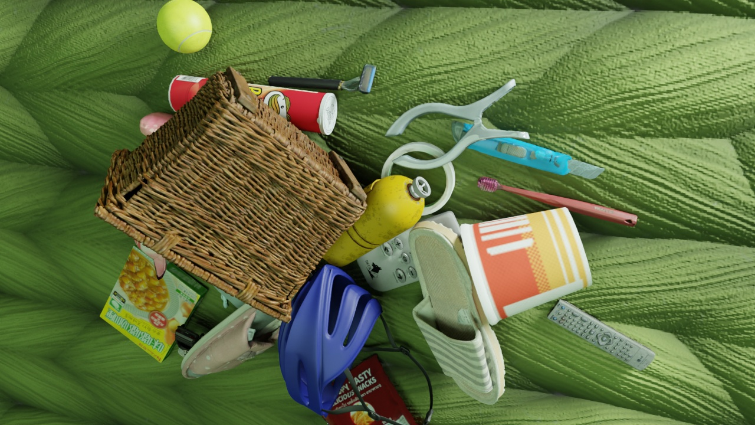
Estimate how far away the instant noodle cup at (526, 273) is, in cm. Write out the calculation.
Opposite edges: (471, 276), (581, 239)
Actual size across the view ~ 13.7 cm
Apparent size = sqrt((581 - 471)**2 + (276 - 239)**2) = 116 px
Focal length ~ 540 px
Distance = focal length * actual size / apparent size = 540 * 13.7 / 116 = 63.8 cm
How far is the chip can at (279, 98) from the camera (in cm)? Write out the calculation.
Opposite edges: (167, 94), (337, 114)
Actual size across the view ~ 22.0 cm
Apparent size = sqrt((337 - 167)**2 + (114 - 94)**2) = 171 px
Distance = focal length * actual size / apparent size = 540 * 22.0 / 171 = 69.5 cm
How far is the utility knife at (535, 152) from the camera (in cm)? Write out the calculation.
Opposite edges: (451, 129), (599, 175)
Actual size across the view ~ 18.6 cm
Apparent size = sqrt((599 - 451)**2 + (175 - 129)**2) = 155 px
Distance = focal length * actual size / apparent size = 540 * 18.6 / 155 = 64.8 cm
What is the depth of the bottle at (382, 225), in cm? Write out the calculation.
Opposite edges: (323, 256), (430, 191)
Actual size across the view ~ 15.6 cm
Apparent size = sqrt((430 - 323)**2 + (256 - 191)**2) = 125 px
Distance = focal length * actual size / apparent size = 540 * 15.6 / 125 = 67.4 cm
